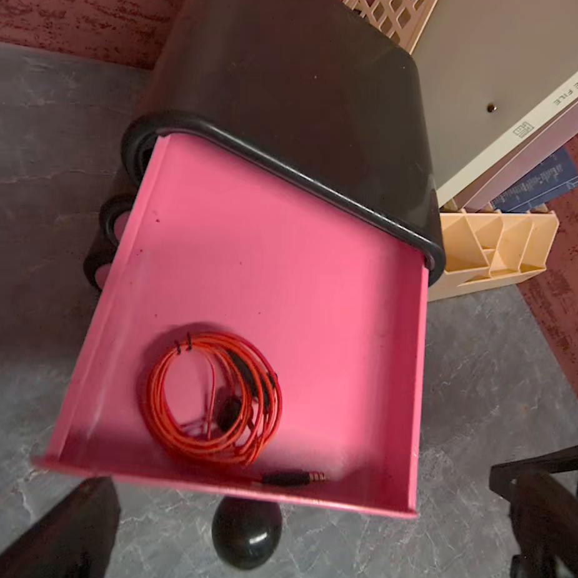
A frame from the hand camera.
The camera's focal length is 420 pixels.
Q1. Tell me the width of the round black knob in the real world.
[A] 30 mm [B] 19 mm
A1. [A]

Q2. The black plastic drawer cabinet is how far from the camera?
[A] 757 mm [B] 432 mm [C] 246 mm
A2. [C]

Q3. Which has the larger distance to the camera, the round black knob or the open pink plastic drawer?
[A] the round black knob [B] the open pink plastic drawer
A3. [B]

